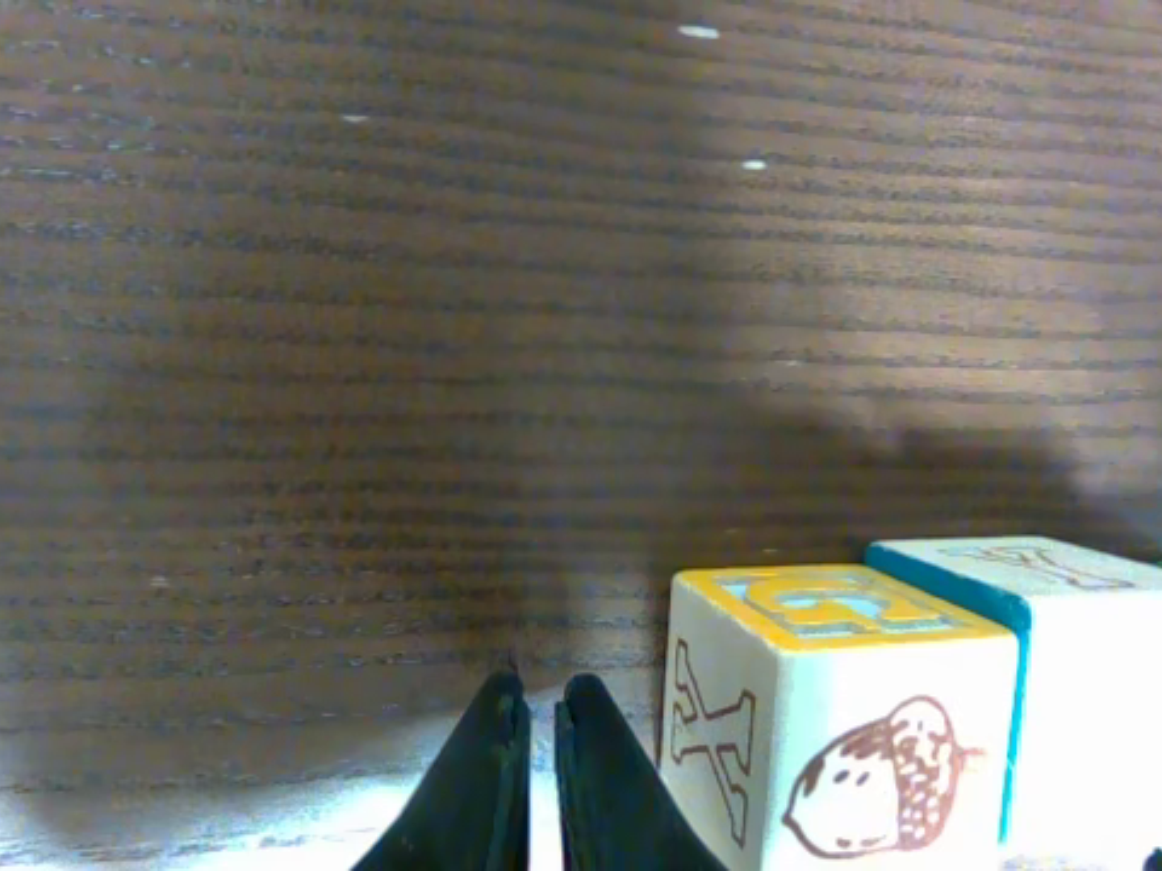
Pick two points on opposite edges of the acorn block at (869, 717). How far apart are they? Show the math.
Actual span ≈ 4.0 cm
Edges: (664, 717), (1010, 717)
Span in pixels = 1010 - 664 = 346 px
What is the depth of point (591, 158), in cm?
9.8
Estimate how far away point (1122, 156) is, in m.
0.117
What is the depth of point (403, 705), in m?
0.101
